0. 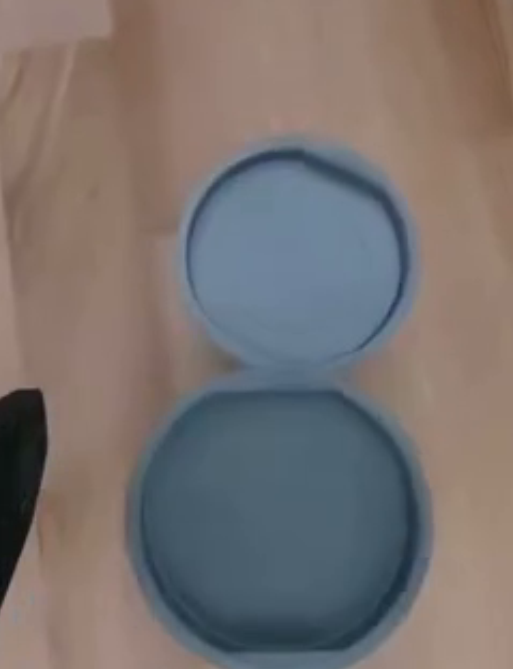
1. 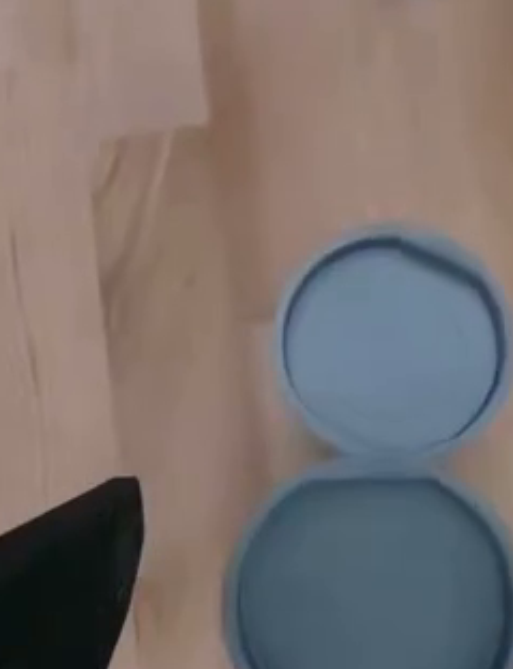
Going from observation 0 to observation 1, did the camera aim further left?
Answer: Yes.
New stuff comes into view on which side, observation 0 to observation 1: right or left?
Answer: Left.
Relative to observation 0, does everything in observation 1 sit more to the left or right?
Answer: Right.
